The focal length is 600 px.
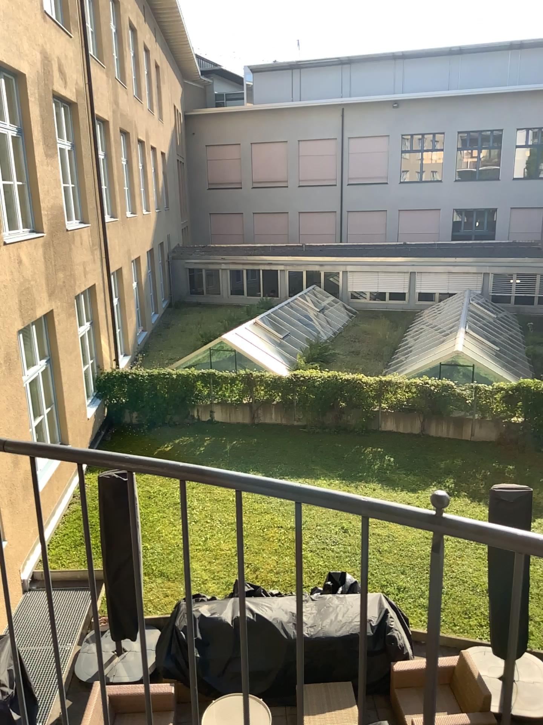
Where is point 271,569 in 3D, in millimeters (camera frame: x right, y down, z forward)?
(-2, 422, 1218)

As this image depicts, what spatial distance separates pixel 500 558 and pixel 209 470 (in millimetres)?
544

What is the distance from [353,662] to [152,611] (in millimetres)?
472

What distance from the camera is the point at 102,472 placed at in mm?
1293

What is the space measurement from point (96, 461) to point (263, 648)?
52 cm

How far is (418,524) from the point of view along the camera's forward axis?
102cm

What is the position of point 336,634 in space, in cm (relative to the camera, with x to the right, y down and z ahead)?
(12, 53, 116)

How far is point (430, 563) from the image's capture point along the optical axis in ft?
3.35

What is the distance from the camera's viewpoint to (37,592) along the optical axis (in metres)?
1.48

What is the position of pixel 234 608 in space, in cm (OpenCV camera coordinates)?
(-8, 52, 125)

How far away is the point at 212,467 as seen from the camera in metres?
1.21

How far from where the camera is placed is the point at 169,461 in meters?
1.28

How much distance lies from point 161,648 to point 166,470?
1.40 ft

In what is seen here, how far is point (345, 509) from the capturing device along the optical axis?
1064 mm

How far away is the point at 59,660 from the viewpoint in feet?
4.72

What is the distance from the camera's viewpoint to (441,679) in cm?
106
